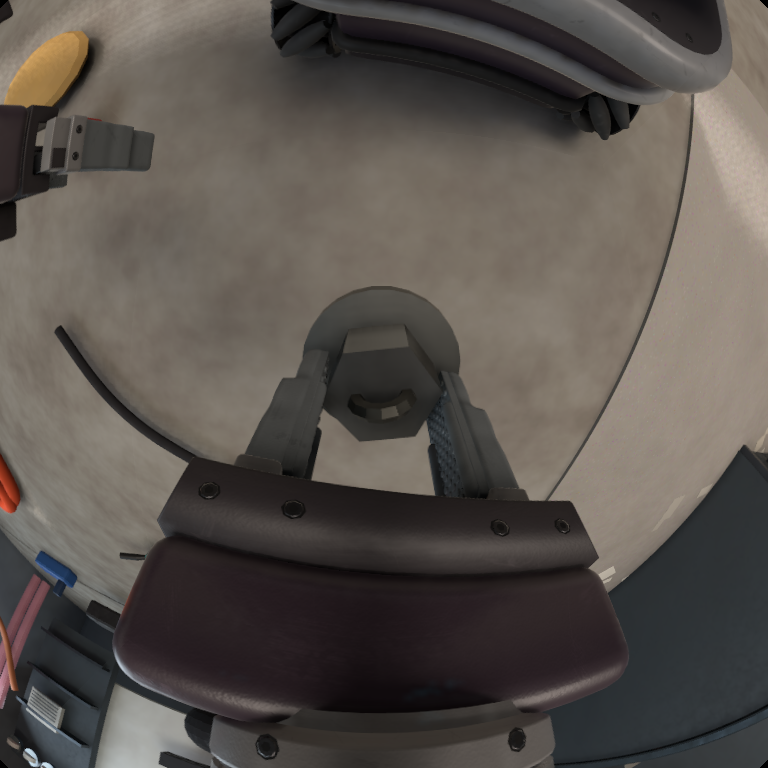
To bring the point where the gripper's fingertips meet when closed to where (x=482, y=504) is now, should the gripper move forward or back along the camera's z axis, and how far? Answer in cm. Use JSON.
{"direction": "back", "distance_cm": 8.6}

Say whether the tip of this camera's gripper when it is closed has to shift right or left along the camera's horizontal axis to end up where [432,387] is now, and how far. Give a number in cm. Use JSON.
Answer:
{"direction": "right", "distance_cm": 2.2}

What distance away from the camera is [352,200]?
0.338m

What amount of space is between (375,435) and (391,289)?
0.219 ft

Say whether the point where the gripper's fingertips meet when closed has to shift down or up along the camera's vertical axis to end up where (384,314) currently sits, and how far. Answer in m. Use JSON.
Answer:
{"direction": "up", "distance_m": 0.033}

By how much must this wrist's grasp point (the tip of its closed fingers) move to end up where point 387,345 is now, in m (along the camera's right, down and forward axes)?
(0.003, -0.016, -0.025)

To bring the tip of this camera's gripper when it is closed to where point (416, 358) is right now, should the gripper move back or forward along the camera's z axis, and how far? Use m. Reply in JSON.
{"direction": "back", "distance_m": 0.026}

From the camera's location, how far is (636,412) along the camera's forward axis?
0.491 meters

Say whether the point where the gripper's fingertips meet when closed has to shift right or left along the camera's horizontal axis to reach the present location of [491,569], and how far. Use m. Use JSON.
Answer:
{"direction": "right", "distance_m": 0.022}

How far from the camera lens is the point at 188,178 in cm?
30.7

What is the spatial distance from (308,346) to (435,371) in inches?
2.46

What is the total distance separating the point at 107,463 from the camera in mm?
565

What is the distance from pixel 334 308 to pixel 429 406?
0.062 metres

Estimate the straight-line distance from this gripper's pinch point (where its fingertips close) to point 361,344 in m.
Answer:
0.029

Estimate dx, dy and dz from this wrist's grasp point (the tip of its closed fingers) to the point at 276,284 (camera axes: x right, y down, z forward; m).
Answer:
(-0.137, -0.129, 0.234)

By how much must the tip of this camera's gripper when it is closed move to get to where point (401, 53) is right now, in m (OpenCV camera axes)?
(0.018, -0.299, 0.029)

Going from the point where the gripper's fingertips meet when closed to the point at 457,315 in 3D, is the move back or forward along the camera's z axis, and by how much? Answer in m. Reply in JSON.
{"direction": "forward", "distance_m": 0.259}

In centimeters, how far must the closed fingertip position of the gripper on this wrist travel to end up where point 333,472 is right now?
43.5

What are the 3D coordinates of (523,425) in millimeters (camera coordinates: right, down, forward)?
(234, 70, 506)

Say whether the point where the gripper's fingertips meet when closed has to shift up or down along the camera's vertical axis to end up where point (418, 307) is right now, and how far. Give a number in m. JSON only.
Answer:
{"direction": "up", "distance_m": 0.036}
